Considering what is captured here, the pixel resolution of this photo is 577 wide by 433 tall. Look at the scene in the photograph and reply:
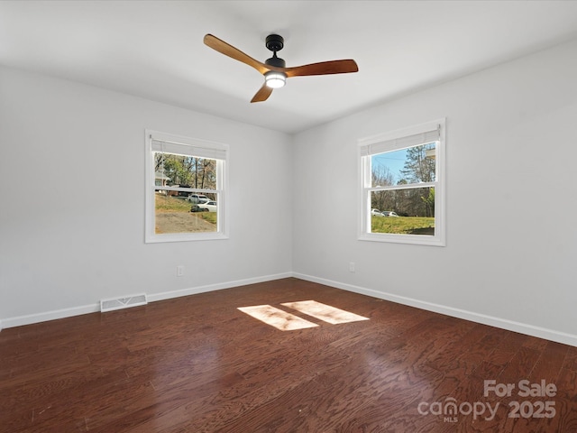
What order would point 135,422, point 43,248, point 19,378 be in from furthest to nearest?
point 43,248 → point 19,378 → point 135,422

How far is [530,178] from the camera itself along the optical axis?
2.68 m

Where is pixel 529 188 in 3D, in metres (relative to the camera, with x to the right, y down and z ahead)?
(2.21, -0.26, 2.68)

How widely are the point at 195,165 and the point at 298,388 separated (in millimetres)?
3320

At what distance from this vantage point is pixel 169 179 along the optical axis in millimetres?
4000

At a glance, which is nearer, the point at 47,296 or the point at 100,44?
the point at 100,44

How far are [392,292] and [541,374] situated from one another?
1801 mm

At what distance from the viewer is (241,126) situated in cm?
463

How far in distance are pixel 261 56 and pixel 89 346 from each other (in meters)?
2.96

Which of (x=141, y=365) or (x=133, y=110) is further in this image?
(x=133, y=110)

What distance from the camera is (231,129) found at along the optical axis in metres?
4.51

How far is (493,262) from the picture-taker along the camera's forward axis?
2.90 meters

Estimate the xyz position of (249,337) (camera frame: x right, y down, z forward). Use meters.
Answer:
(-0.35, 1.09, 2.63)

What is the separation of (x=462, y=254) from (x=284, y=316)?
2.03 metres

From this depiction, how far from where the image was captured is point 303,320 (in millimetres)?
3072

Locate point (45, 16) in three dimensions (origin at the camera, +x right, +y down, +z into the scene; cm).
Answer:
(-182, -150, 219)

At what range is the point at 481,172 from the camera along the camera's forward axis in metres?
2.98

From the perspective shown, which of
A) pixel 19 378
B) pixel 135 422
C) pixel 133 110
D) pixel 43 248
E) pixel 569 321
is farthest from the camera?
pixel 133 110

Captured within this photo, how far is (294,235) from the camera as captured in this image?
17.3 ft

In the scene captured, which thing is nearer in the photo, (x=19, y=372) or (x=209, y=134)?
(x=19, y=372)

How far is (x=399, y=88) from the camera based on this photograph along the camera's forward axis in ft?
11.1

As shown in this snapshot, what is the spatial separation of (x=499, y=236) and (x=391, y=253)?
120 cm

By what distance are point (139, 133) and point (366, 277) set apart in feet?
11.6
